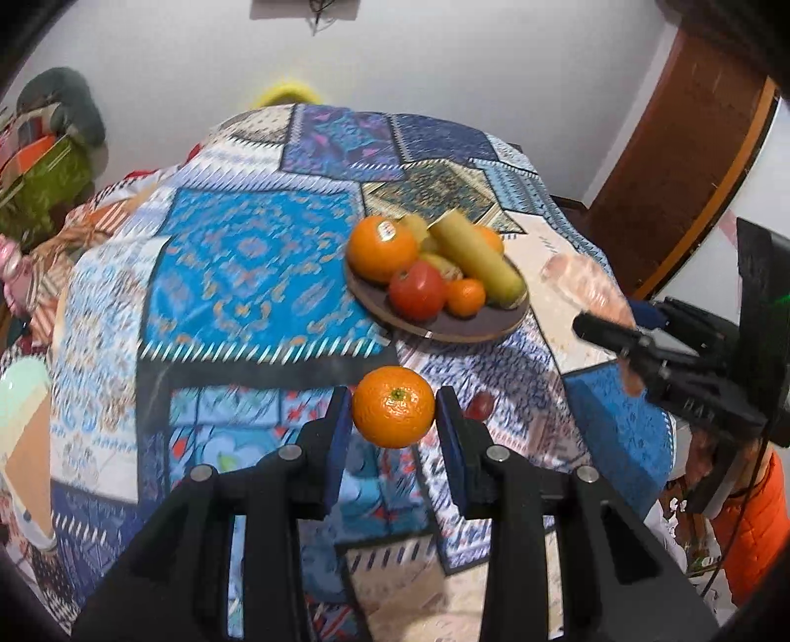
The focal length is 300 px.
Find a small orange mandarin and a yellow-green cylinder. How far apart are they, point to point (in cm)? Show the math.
Small orange mandarin: pixel (394, 414), depth ≈ 10.6 cm
Yellow-green cylinder: pixel (477, 257), depth ≈ 26.7 cm
Offset across the image ≈ 11.7 cm
Depth offset = 26.7 - 10.6 = 16.1 cm
Total distance = sqrt(offset across the image^2 + depth offset^2) = sqrt(11.7^2 + 16.1^2) = 19.9 cm
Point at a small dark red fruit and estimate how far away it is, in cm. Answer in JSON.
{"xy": [480, 405], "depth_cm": 22.7}
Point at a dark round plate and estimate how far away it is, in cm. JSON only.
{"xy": [445, 329], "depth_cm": 25.9}
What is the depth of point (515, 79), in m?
1.04
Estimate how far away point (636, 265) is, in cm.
150.0
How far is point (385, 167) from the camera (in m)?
0.46
